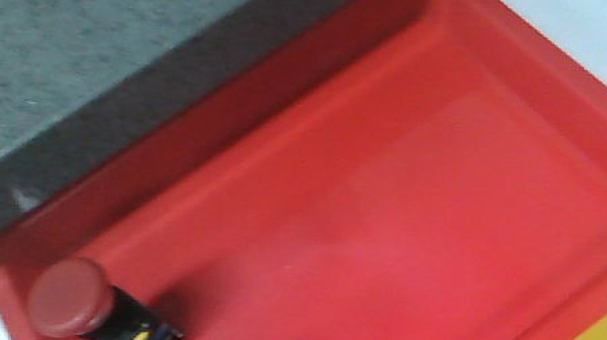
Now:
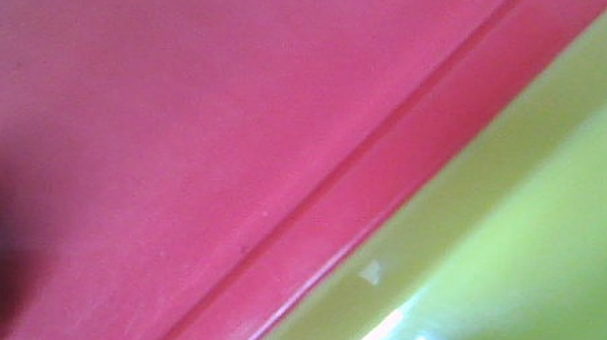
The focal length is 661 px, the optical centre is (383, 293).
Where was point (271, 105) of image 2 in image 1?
[435, 335]
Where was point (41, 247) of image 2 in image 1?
out of view
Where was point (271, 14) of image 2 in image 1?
[439, 293]
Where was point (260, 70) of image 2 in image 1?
[431, 318]
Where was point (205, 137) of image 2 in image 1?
out of view
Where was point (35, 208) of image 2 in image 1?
out of view
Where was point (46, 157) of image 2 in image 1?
out of view
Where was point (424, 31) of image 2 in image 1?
[516, 309]
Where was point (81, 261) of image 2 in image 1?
out of view
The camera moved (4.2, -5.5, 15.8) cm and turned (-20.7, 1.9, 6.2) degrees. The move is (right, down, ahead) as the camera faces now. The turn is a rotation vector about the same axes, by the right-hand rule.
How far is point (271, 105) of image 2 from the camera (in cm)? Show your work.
In image 1: (435, 335)
Lens distortion: small
Corrected for the turn = (435, 335) rotated by (20.7, -1.9, -6.2) degrees = (406, 86)
Disparity in x = 406 - 271 = 135 px
Pixels from centre = 406 - 383 = 23 px
Depth = (focal length * move right - pixels from centre * move ahead) / disparity = (661 * 4.2 - 23 * 15.8) / 135 = (2776.2 - 363.4) / 135 = 2412.8 / 135 = 17.9 cm
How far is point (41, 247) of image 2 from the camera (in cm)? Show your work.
In image 1: out of view, so can't triangulate
Depth by eye: about 19.0 cm
